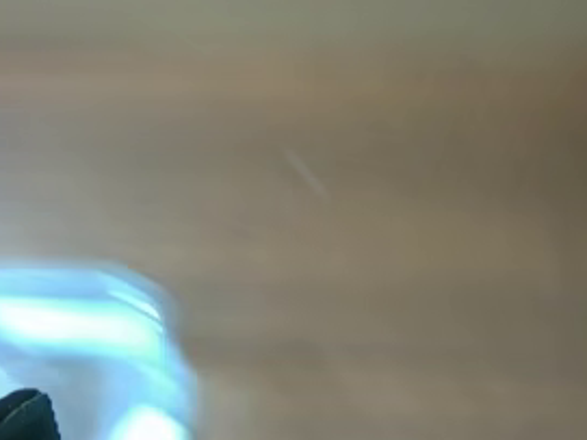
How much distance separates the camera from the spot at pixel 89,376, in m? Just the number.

0.446

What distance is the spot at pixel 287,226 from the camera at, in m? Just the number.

0.480

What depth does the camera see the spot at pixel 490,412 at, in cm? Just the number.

39.8

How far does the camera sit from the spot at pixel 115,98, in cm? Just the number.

55.9

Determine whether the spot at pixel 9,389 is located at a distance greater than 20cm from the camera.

Yep.

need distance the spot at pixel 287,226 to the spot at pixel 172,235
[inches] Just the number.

3.0

